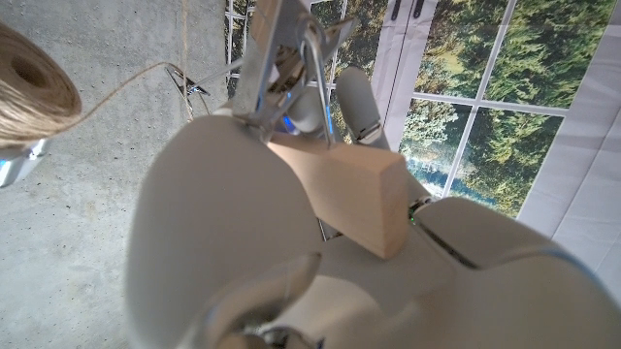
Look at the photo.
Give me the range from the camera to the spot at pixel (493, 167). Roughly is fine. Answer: 16 inches
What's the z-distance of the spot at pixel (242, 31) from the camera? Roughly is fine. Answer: 32 inches
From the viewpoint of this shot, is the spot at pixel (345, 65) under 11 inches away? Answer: no
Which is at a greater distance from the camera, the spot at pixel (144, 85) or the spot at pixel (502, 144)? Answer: the spot at pixel (144, 85)
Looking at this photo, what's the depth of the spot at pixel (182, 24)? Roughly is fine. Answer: 31 inches
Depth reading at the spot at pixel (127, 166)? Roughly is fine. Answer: 31 inches
